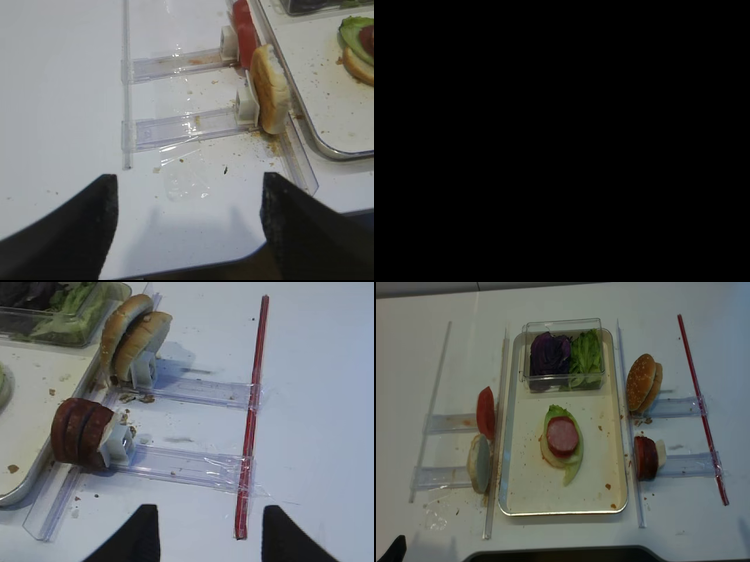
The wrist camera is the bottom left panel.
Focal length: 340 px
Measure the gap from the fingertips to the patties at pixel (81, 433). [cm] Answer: Approx. 20.6 centimeters
